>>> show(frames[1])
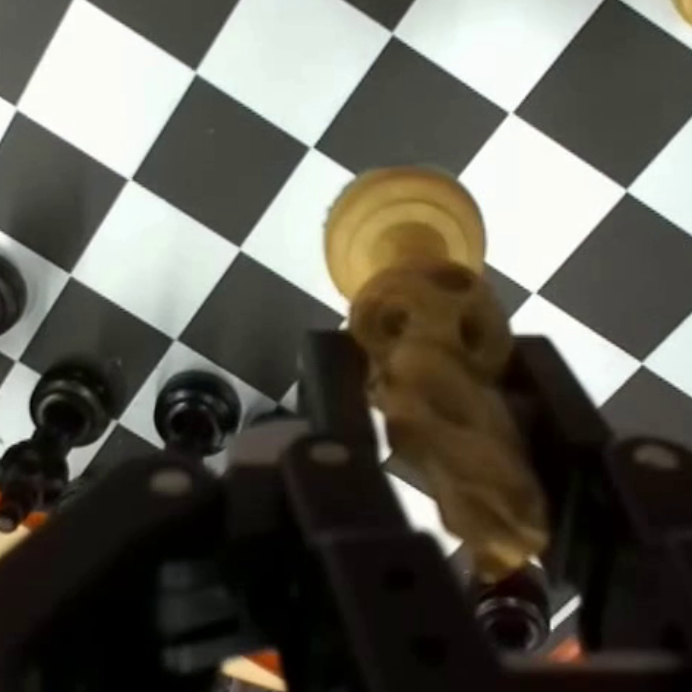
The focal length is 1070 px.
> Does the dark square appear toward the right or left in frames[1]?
Right.
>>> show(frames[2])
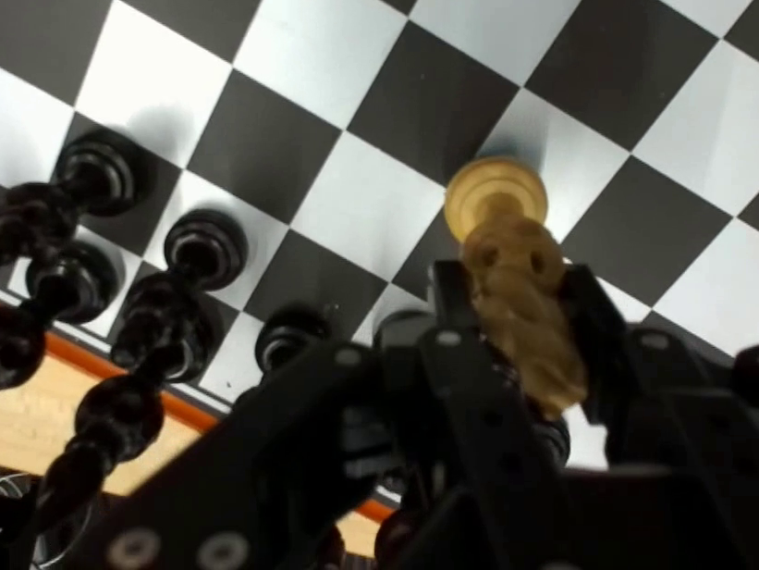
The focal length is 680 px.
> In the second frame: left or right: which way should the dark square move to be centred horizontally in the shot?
Left.
